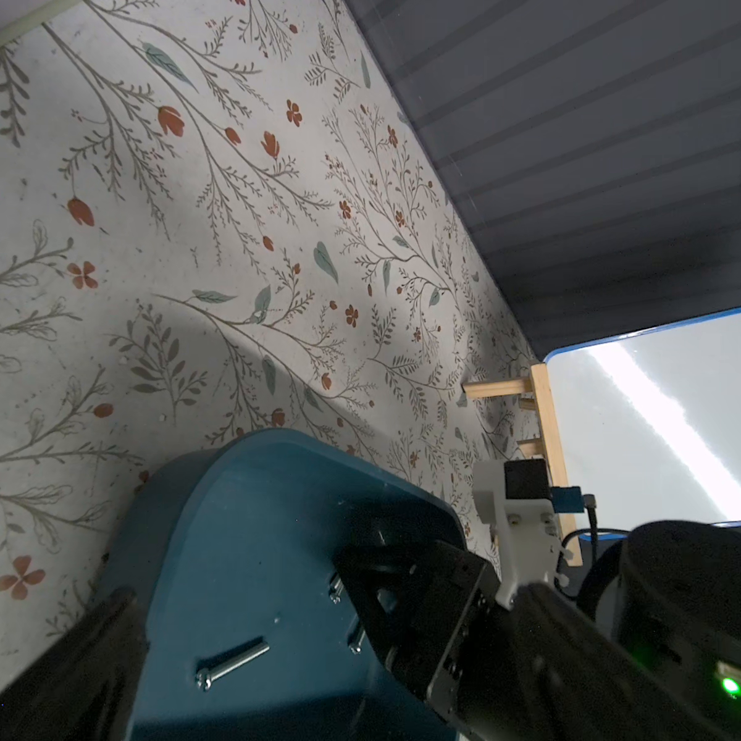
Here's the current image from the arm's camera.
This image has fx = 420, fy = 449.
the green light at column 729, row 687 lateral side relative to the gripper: Right
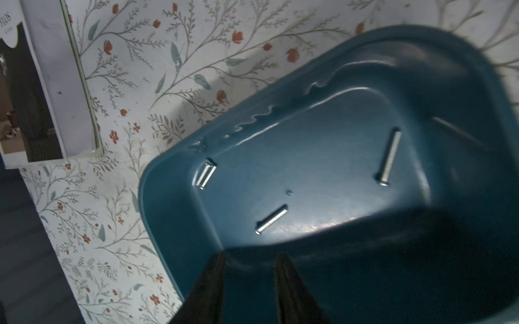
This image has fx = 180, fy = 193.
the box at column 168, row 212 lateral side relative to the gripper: Left
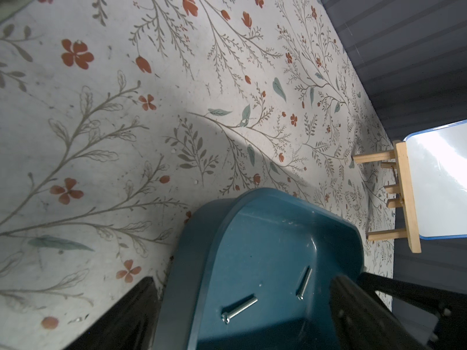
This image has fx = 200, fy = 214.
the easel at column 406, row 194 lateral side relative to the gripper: Right
